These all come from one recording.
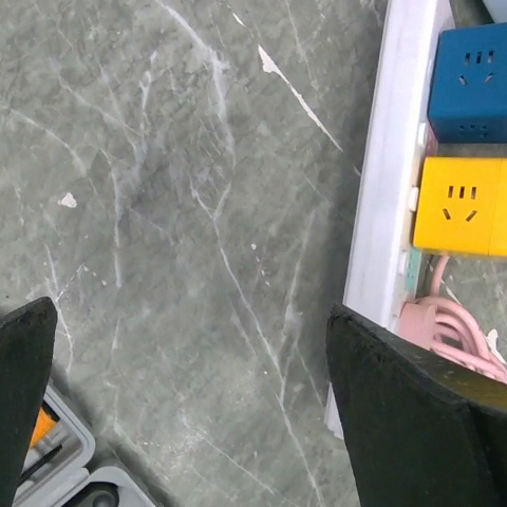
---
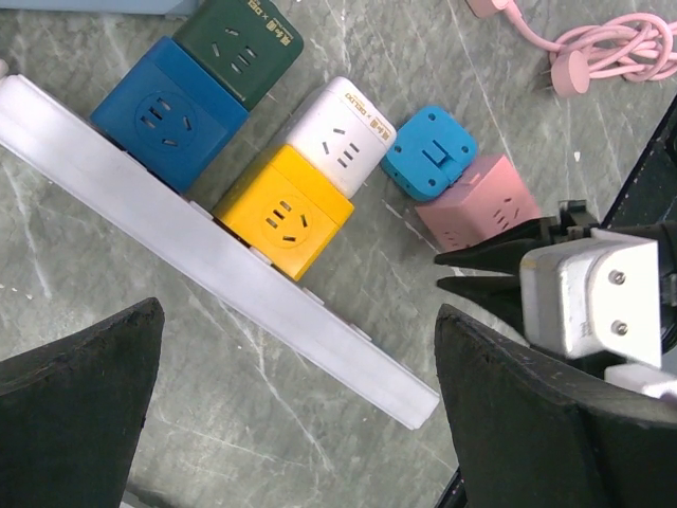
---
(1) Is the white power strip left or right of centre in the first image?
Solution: right
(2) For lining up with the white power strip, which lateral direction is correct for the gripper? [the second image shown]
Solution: left
